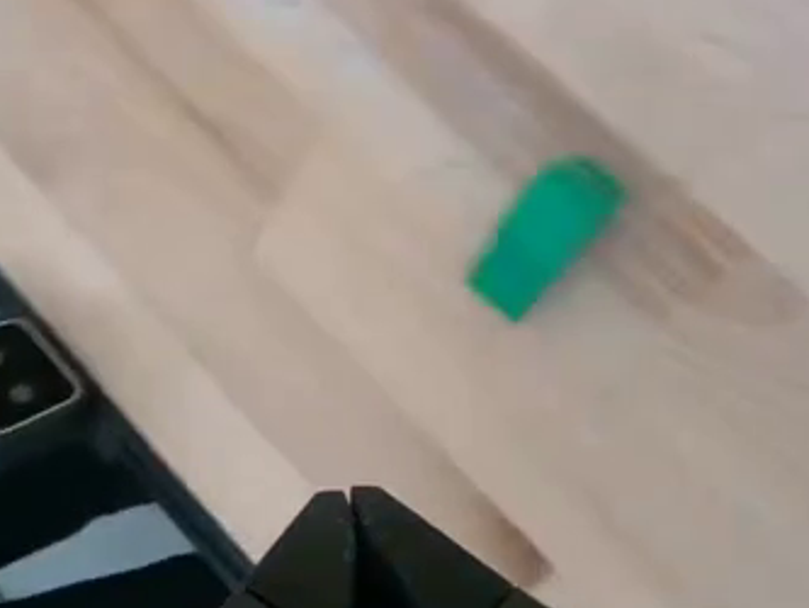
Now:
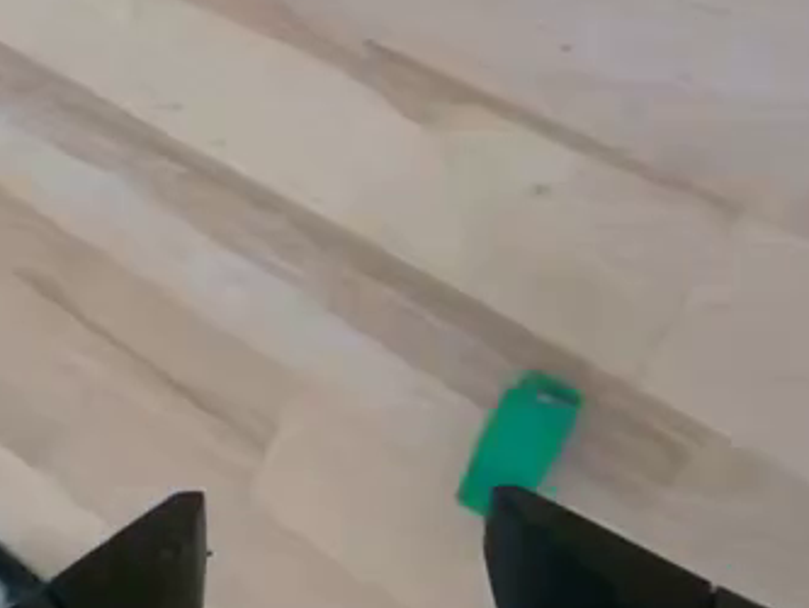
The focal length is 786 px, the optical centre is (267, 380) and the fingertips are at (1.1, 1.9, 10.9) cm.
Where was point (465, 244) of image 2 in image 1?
[553, 2]
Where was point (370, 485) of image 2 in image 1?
[377, 254]
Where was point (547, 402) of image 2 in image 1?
[585, 192]
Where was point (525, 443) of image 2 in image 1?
[551, 234]
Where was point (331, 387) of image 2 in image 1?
[359, 141]
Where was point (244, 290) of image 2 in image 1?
[293, 16]
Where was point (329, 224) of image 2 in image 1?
out of view
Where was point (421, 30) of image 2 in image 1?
out of view
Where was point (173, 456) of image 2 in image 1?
[180, 191]
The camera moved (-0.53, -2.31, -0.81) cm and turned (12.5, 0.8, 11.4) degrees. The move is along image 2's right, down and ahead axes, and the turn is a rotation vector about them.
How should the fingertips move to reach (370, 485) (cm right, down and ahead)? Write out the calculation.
Match in image 1: (377, 254)
Lens distortion: small
With the camera's turn undone = (377, 254) rotated by (-12.5, -0.8, -11.4) degrees = (355, 408)
Shift in y = 408 - 485 = -77 px
Pixels from centre = 408 - 380 = 28 px
Depth = (focal length * move down - pixels from centre * move ahead) / shift = (786 * (-2.31) - 28 * (-0.81)) / (-77) = (-1815.66 - (-22.68)) / (-77) = -1792.98 / (-77) = 23.3 cm
Right of the camera = (x - centre x) * depth / focal length = (370 - 267) * 23.3 / 786 = 3.1 cm
Down from the camera = (y - centre y) * depth / focal length = (485 - 380) * 23.3 / 786 = 3.1 cm
From the fingertips = (right, down, depth) - fingertips = (3.1, 3.1, 23.3) - (1.1, 1.9, 10.9) = (2.0, 1.2, 12.4) cm
Would the fingertips close on that exact spot? no
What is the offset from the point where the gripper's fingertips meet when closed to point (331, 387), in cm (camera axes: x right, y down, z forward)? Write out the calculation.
Match in image 1: (359, 141)
Lens distortion: small
With the camera's turn undone = (359, 141) rotated by (-12.5, -0.8, -11.4) degrees = (314, 307)
Shift in y = 307 - 387 = -80 px
Pixels from centre = 307 - 380 = -73 px
Depth = (focal length * move down - pixels from centre * move ahead) / shift = (786 * (-2.31) - (-73) * (-0.81)) / (-80) = (-1815.66 - 59.13) / (-80) = -1874.79 / (-80) = 23.4 cm
Right of the camera = (x - centre x) * depth / focal length = (331 - 267) * 23.4 / 786 = 1.9 cm
Down from the camera = (y - centre y) * depth / focal length = (387 - 380) * 23.4 / 786 = 0.2 cm
From the fingertips = (right, down, depth) - fingertips = (1.9, 0.2, 23.4) - (1.1, 1.9, 10.9) = (0.8, -1.7, 12.5) cm
Would the fingertips close on that exact spot? no
